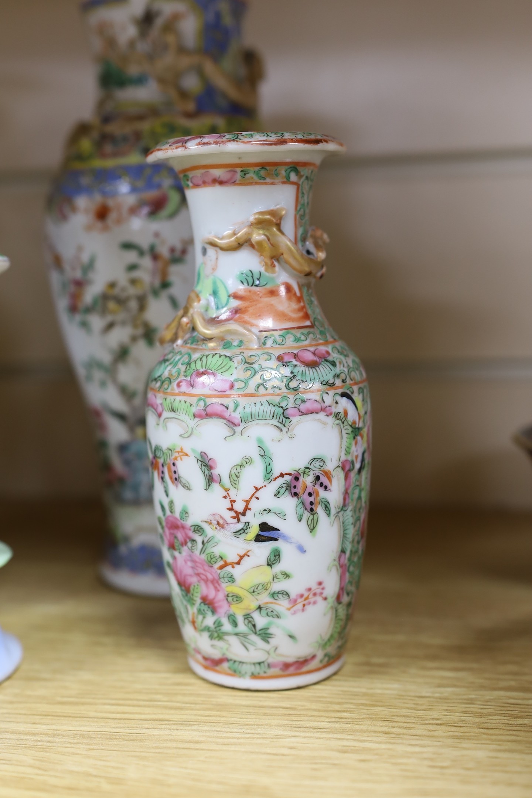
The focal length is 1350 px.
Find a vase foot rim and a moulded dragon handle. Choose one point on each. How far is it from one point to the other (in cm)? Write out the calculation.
Vase foot rim: pixel (267, 681), depth ~ 51.6 cm
Moulded dragon handle: pixel (276, 245), depth ~ 50.1 cm
Offset across the image ~ 16.5 cm
Depth offset = 51.6 - 50.1 = 1.5 cm
Distance = sqrt(offset across the image**2 + depth offset**2) = sqrt(16.5**2 + 1.5**2) = 16.6 cm
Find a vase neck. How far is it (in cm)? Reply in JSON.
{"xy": [243, 243], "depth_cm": 50.1}
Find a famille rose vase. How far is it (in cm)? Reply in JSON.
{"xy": [258, 424], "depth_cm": 48.6}
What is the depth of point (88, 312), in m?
0.59
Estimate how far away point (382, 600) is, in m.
0.60
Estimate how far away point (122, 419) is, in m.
0.61
